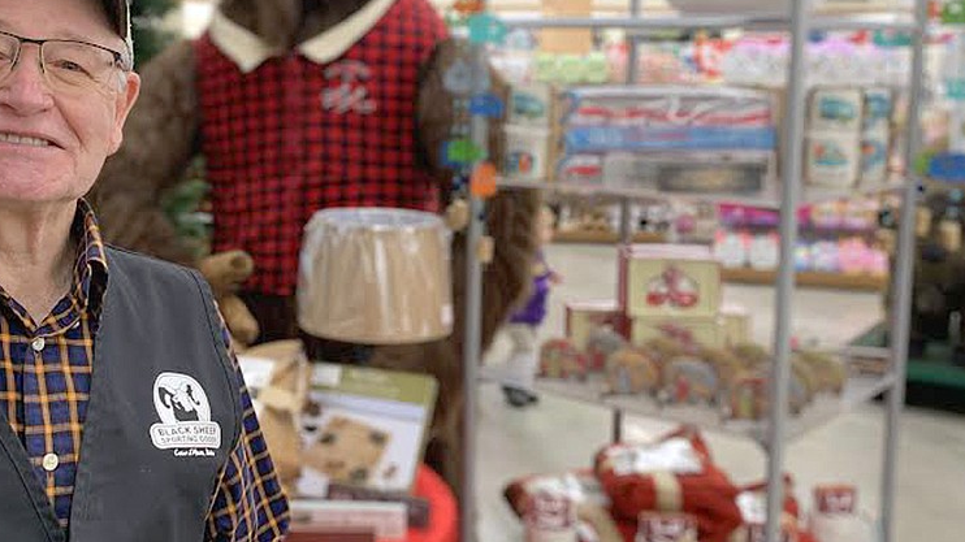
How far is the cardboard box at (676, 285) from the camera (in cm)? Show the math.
Endpoints: (618, 281), (722, 281)
True span ≈ 22.0 cm
Span in the image = 722 - 618 = 104 px
Focal length ≈ 1170 px
Depth = focal length × true span / span in the image = 1170 × 22.0 / 104 = 247.5 cm
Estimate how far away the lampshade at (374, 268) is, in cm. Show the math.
Endpoints: (297, 277), (452, 277)
True span ≈ 25.9 cm
Span in the image = 452 - 297 = 155 px
Depth = focal length × true span / span in the image = 1170 × 25.9 / 155 = 195.5 cm
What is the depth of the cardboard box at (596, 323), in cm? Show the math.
Endpoints: (563, 325), (629, 325)
True span ≈ 15.1 cm
Span in the image = 629 - 563 = 66 px
Depth = focal length × true span / span in the image = 1170 × 15.1 / 66 = 267.7 cm
